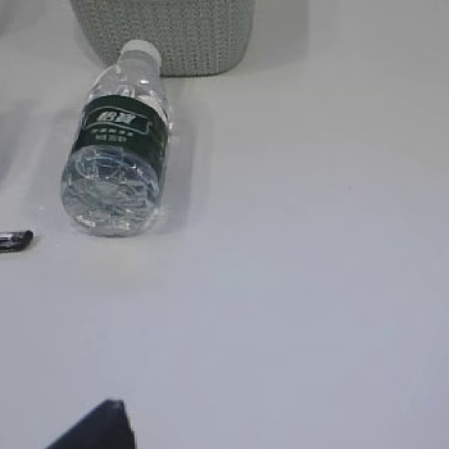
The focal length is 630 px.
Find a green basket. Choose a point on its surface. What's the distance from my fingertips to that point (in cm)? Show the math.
Where the fingertips would meet: pixel (298, 416), depth ≈ 12.1 cm
Green basket: pixel (167, 32), depth ≈ 50.4 cm
Ahead = object depth - fingertip depth = 50.4 - 12.1 = 38.3 cm
Right of the fingertips ≈ -10.8 cm
Down from the fingertips ≈ -22.5 cm
Total distance = √(ahead² + right² + down²) = √(38.3² + (-10.8)² + (-22.5)²) = 45.7 cm
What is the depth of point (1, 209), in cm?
44.8
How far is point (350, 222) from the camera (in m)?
0.45
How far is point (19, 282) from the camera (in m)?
0.41
